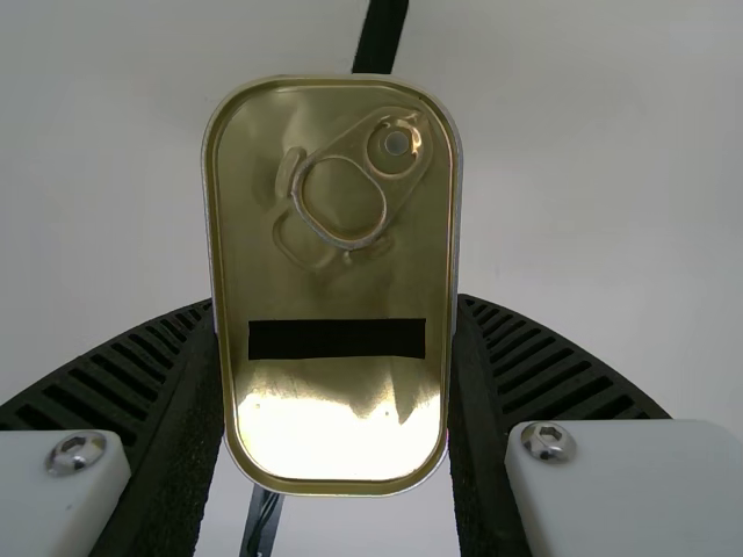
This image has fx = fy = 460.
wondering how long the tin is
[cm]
9.3

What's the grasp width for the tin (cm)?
5.3

